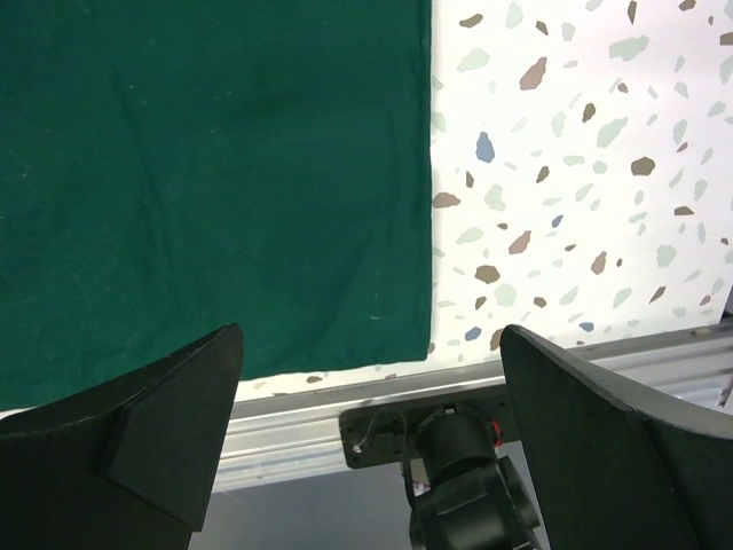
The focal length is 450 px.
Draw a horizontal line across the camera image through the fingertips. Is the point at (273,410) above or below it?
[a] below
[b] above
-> [a] below
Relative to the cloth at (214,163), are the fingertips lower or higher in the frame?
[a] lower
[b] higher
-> [a] lower
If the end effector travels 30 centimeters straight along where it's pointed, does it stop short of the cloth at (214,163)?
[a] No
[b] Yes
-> [a] No
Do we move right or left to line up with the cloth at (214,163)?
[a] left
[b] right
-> [a] left
